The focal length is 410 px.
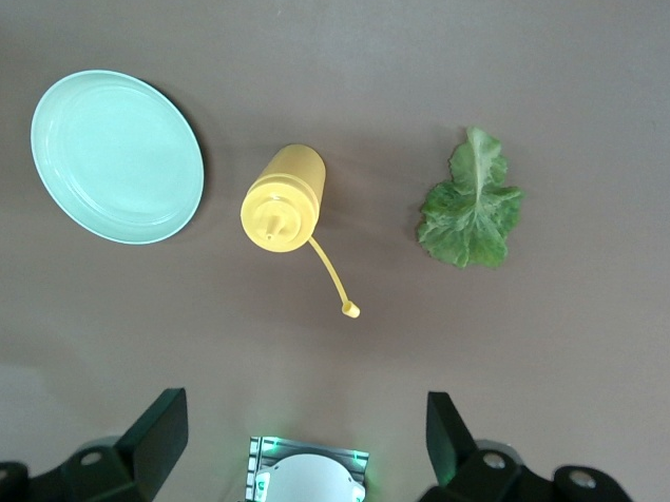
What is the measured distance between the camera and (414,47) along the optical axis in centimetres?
42.2

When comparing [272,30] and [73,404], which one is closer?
[272,30]

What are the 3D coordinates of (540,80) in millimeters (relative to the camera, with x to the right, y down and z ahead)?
(218, -180, 427)

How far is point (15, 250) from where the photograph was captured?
0.552 m

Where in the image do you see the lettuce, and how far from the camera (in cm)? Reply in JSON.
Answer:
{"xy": [474, 201], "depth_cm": 46.8}

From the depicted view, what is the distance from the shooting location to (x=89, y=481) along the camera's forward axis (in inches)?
3.82

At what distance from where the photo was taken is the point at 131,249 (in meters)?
0.541

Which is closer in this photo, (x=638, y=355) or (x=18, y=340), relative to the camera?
(x=638, y=355)

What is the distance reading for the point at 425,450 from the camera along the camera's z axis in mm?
664

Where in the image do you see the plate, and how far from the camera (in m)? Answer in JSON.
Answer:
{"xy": [116, 155], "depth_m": 0.482}

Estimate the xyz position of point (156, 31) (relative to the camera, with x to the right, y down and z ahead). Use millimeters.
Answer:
(-189, -233, 431)

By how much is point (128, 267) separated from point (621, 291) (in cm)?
65.5

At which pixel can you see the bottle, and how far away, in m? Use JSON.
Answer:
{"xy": [282, 197], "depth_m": 0.326}

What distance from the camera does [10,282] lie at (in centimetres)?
57.4

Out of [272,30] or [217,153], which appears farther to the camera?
[217,153]

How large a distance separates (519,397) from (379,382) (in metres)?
0.212

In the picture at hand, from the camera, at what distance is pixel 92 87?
444mm

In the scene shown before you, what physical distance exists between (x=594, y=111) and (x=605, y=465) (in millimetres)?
570

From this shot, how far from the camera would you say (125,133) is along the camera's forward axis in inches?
18.54

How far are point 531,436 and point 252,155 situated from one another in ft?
1.952
